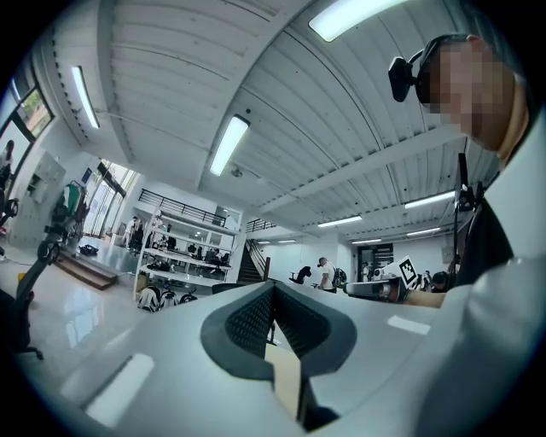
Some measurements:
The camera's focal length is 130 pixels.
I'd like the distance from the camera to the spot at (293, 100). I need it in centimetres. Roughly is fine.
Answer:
~111 cm
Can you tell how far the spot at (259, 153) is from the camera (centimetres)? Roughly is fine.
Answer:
~197 cm
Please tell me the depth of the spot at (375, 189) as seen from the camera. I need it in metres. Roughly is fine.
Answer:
~2.22 m
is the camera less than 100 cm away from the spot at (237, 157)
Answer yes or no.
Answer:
no
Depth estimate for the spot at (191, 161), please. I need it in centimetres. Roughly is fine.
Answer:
~228 cm
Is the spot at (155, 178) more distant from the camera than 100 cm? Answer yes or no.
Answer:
yes
